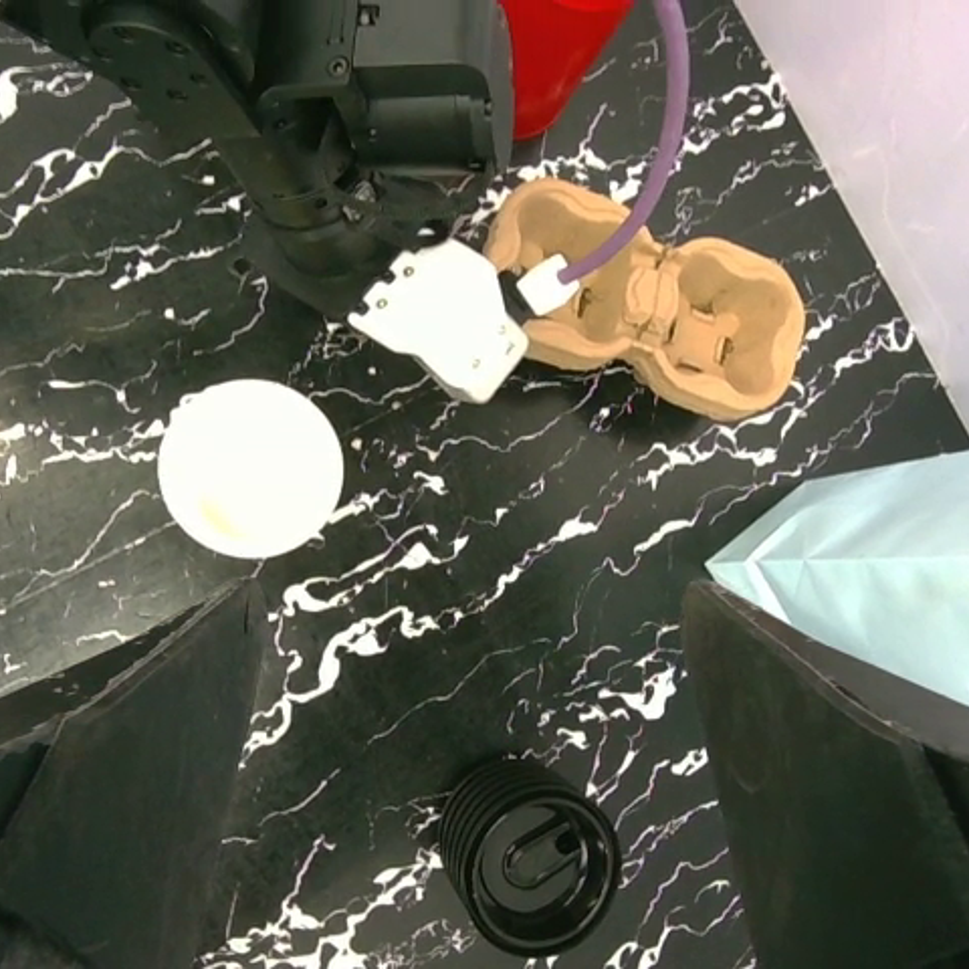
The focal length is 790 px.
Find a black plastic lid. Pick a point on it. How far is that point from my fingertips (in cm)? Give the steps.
Where the fingertips would meet: at (470, 596), depth: about 14.9 cm
Black plastic lid: at (527, 848), depth: about 43.6 cm
Ahead = object depth - fingertip depth = 43.6 - 14.9 = 28.7 cm
Right of the fingertips: about 2.8 cm
Down from the fingertips: about 17.8 cm
Distance = sqrt(ahead^2 + right^2 + down^2) = sqrt(28.7^2 + 2.8^2 + 17.8^2) = 33.9 cm
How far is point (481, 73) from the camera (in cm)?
26.3
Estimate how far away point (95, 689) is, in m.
0.092
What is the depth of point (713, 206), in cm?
59.8
